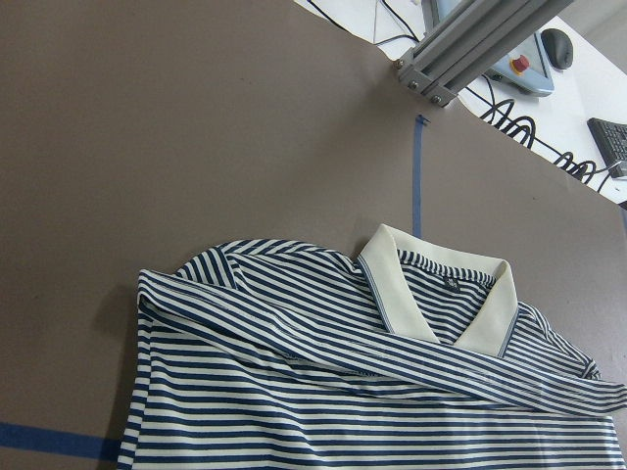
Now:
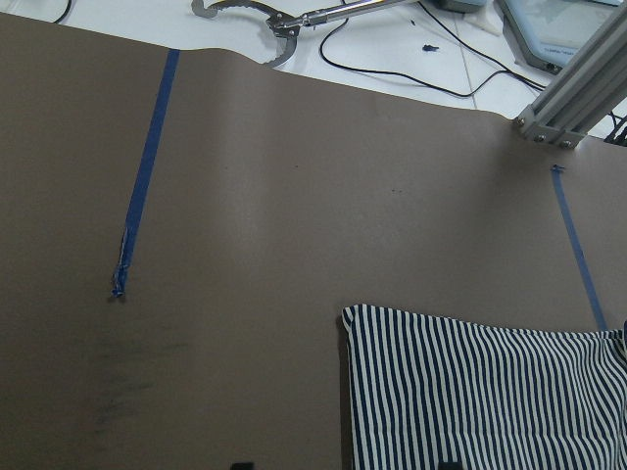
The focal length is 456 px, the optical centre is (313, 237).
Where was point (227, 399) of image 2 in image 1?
out of view
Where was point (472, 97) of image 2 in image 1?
hidden
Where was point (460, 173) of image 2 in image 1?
[325, 89]
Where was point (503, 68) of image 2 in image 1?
[410, 33]
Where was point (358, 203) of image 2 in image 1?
[200, 75]
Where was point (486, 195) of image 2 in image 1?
[344, 117]
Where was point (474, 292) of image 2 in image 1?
[300, 199]
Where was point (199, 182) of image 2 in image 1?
out of view
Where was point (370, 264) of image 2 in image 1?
[193, 138]
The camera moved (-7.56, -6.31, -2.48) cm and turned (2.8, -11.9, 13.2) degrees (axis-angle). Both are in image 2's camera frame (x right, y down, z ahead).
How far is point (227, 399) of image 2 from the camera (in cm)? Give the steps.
In image 1: out of view, so can't triangulate
Depth by eye: about 29.0 cm
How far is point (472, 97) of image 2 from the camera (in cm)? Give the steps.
In image 1: hidden, so can't triangulate
Depth by eye: about 68.1 cm
